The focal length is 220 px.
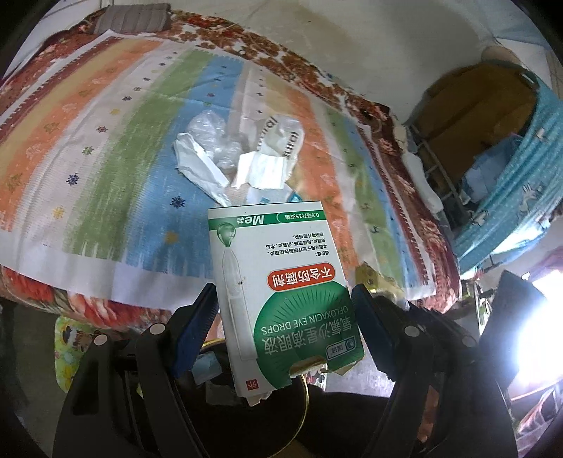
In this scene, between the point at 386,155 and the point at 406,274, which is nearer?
the point at 406,274

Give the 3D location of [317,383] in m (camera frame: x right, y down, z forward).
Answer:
(0.106, 0.497, 0.581)

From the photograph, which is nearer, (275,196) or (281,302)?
(281,302)

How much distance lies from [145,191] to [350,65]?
124.7 centimetres

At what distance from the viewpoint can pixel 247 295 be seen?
9.8 cm

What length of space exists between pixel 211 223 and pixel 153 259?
187 mm

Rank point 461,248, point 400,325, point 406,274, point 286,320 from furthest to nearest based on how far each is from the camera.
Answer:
point 461,248 → point 406,274 → point 286,320 → point 400,325

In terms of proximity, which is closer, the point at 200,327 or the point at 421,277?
the point at 200,327

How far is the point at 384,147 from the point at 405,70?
0.578 metres

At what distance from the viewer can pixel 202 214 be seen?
1.015 feet

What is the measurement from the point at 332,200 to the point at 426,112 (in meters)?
1.202

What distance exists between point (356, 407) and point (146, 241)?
18.25 inches

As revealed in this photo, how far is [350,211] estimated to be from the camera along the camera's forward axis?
0.540 m

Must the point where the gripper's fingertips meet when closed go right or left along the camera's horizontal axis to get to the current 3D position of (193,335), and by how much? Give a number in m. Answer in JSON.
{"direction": "left", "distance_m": 0.039}

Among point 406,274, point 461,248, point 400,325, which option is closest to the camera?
point 400,325

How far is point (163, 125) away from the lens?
339 millimetres

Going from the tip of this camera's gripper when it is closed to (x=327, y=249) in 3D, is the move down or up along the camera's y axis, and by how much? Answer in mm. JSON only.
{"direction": "up", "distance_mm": 26}

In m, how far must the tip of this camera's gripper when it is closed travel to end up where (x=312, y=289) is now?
0.028

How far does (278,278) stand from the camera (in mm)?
105

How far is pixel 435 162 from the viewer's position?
1.010m

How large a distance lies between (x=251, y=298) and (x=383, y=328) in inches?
2.40

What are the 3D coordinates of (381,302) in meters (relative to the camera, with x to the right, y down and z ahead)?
(0.047, 0.034, 0.095)

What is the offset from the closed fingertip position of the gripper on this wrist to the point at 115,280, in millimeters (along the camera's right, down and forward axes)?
(-202, 23, 65)

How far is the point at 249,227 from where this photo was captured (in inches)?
4.48

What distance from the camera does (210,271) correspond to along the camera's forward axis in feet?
0.904

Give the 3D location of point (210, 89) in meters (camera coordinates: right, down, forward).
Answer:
(-0.204, -0.392, 0.471)

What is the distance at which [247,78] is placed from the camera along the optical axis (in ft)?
1.958
